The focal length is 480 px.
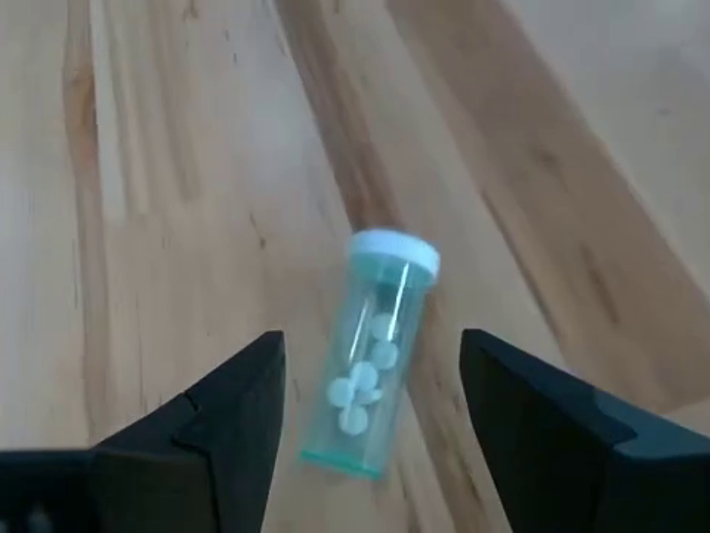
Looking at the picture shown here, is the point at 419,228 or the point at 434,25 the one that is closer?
the point at 419,228

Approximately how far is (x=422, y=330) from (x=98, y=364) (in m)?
0.105

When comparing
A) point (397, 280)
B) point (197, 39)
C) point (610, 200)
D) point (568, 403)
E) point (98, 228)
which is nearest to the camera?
point (568, 403)

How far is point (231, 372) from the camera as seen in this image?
0.268ft

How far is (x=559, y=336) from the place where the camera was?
0.138m

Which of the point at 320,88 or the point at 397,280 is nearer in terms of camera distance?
the point at 397,280

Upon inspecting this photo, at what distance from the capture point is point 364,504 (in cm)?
12.6

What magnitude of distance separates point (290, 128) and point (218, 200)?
4.0 cm

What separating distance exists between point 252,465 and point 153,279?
105 millimetres

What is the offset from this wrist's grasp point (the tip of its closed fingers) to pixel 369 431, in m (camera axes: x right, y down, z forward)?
(-0.002, 0.025, 0.018)

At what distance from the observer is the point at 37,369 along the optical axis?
0.154m

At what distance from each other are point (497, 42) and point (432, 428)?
14.5 cm

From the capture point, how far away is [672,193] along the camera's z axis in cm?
15.2

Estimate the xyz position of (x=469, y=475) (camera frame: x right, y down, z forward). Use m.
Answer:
(0.030, 0.055, 0.126)

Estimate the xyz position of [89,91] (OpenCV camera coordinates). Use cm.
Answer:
(-11.8, -7.8, 20.6)

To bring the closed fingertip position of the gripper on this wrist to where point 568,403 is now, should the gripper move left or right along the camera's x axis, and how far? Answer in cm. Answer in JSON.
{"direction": "right", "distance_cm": 2.6}

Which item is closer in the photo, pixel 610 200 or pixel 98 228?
pixel 610 200

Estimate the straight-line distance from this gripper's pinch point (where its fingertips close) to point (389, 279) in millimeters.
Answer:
28

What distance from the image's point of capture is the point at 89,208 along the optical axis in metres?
0.179

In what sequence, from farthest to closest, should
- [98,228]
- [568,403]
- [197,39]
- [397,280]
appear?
[197,39] > [98,228] > [397,280] > [568,403]

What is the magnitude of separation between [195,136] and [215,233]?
46mm

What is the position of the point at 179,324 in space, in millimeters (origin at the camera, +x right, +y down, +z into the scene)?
(-57, 19, 154)

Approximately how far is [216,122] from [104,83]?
2.51 inches

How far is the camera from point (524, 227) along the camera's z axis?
153 millimetres

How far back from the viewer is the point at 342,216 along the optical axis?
16.3 centimetres

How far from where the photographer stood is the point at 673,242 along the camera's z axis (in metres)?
0.145

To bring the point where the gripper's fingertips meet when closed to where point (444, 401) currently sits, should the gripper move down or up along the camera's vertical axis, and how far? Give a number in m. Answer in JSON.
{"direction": "down", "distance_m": 0.019}
